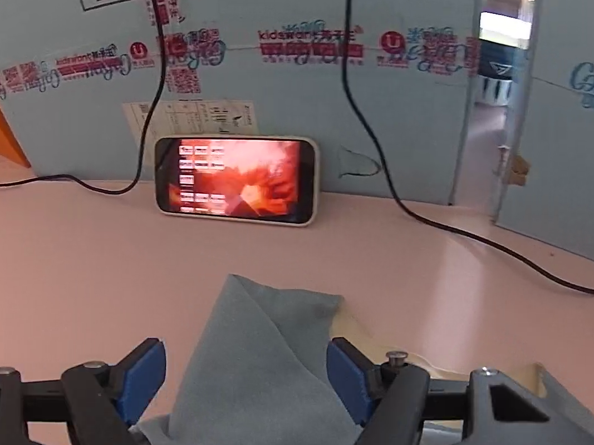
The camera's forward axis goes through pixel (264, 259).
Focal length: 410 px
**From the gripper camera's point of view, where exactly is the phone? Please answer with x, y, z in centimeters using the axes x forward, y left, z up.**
(34.8, 1.2, 6.0)

